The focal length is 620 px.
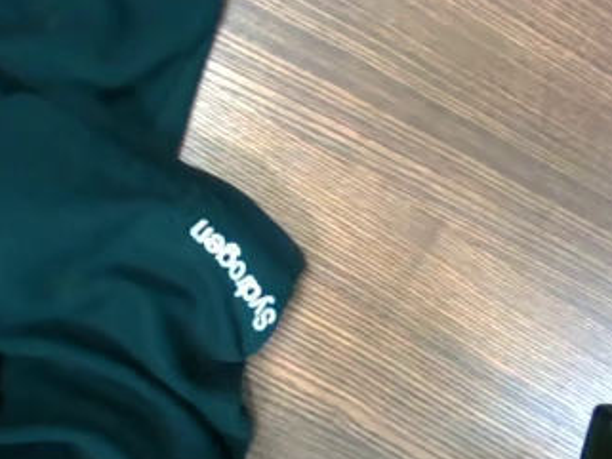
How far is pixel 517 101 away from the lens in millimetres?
284

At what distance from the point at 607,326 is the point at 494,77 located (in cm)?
12.8

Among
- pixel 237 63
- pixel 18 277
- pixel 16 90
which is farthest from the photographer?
pixel 237 63

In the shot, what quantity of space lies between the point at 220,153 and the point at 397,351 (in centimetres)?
11.5

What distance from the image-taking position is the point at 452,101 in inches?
10.94

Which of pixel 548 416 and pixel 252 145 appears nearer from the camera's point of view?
pixel 252 145

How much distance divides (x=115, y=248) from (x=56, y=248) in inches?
0.77

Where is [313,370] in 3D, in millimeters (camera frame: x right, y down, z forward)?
(3, 60, 267)

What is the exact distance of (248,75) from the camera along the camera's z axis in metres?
0.260

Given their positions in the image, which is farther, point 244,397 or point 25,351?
point 244,397

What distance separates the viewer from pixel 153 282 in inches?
8.69

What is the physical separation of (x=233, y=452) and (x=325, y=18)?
0.185 m

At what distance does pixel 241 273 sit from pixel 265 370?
0.058 metres

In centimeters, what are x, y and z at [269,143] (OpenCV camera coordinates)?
(-1.6, -3.6, 26.2)

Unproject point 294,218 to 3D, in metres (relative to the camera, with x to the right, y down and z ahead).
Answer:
(-0.005, -0.005, 0.265)

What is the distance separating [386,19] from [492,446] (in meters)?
0.197

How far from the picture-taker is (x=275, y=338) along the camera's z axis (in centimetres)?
26.3

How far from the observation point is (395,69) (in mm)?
273

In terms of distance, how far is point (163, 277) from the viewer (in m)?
0.221

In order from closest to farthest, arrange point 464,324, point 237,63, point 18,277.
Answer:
point 18,277 → point 237,63 → point 464,324

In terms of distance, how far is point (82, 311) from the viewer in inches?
8.60

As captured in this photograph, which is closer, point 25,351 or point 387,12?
point 25,351

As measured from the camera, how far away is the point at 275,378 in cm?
26.3
